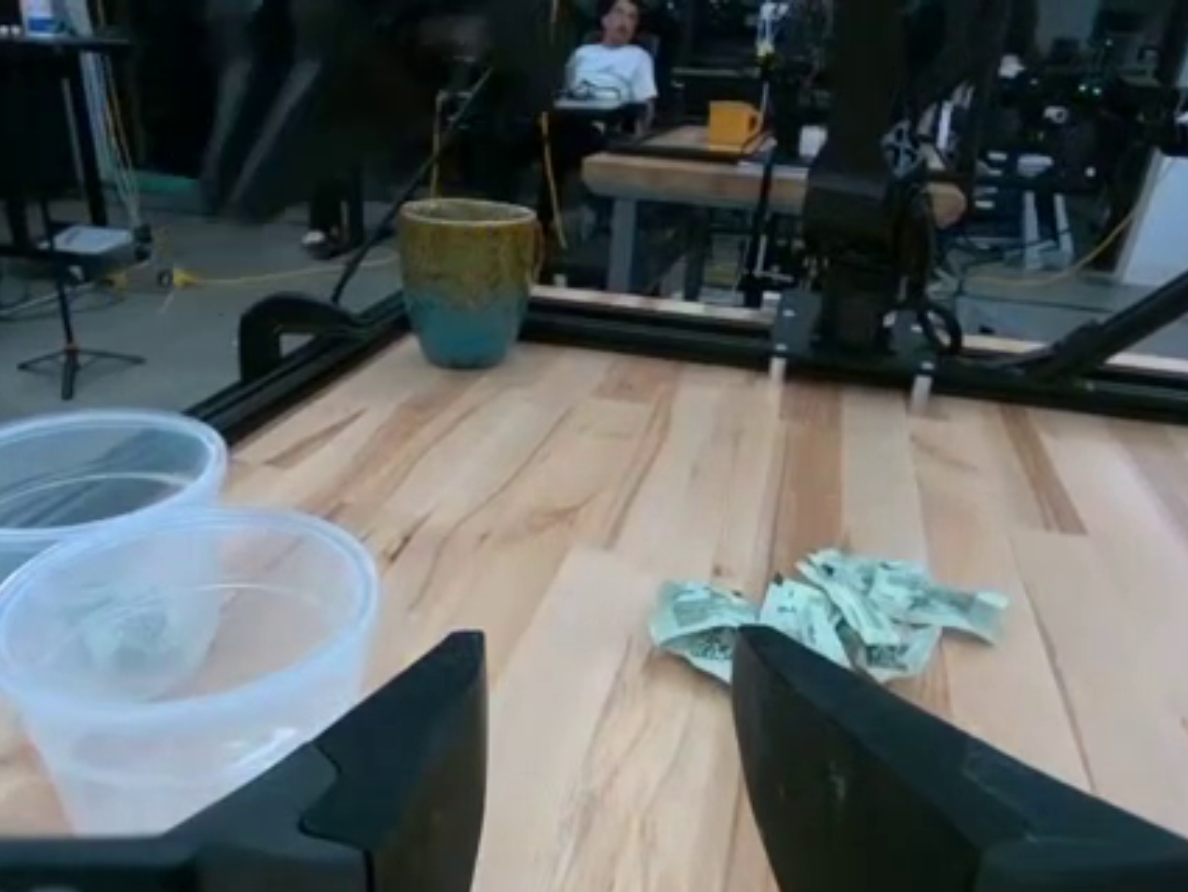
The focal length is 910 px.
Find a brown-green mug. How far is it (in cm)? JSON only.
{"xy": [471, 239], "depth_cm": 65.2}
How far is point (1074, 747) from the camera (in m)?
0.342
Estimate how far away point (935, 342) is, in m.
0.698
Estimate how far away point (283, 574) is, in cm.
29.4
